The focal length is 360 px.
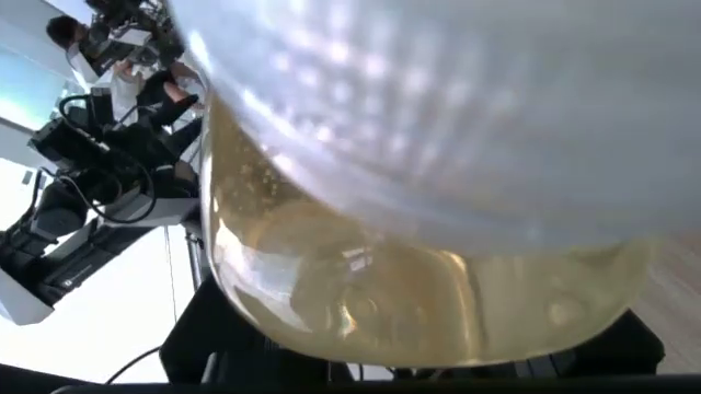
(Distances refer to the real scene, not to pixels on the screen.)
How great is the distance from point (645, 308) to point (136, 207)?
2.144 ft

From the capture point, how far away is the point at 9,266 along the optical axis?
0.56 m

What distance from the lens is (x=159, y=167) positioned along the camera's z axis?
0.58 m

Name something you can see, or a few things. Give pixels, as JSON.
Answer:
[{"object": "bottle", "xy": [439, 219]}]

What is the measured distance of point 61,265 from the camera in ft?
1.96

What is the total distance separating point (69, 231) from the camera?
560 millimetres

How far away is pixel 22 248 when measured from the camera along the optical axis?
554mm

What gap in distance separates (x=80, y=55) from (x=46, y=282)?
1.17m

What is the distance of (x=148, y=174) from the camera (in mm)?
565

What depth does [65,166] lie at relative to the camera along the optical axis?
50.7 centimetres

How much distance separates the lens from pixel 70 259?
598 millimetres

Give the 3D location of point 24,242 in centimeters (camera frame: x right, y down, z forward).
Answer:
(-50.8, 7.4, 54.9)

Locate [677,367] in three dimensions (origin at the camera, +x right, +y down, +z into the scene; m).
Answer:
(0.248, 0.131, 0.269)

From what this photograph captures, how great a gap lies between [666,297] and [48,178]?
764 mm

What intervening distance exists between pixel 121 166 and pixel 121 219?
0.08 metres
